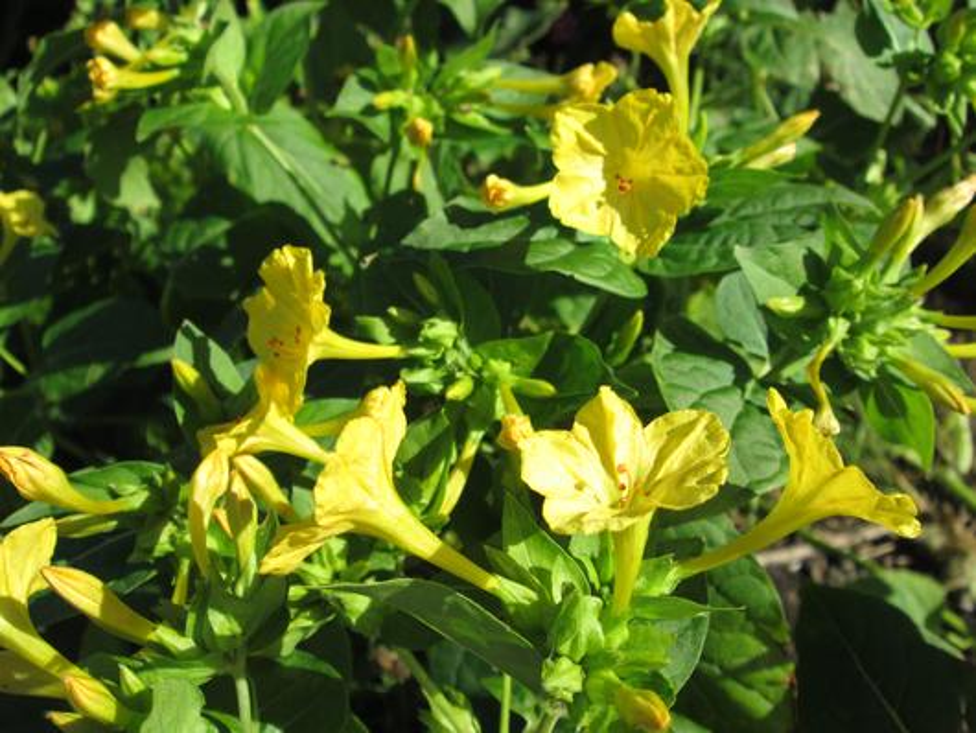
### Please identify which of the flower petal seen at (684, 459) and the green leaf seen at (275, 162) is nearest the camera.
the flower petal

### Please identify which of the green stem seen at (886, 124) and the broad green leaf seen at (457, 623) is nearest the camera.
the broad green leaf

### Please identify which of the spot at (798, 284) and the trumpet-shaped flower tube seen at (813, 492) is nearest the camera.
the trumpet-shaped flower tube seen at (813, 492)

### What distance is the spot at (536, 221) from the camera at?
roughly 34.9 cm

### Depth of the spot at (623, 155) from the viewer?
roughly 32.8 cm

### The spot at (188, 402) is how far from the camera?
roughly 33.6 cm

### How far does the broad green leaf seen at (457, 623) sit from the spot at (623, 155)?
roughly 10.1 cm

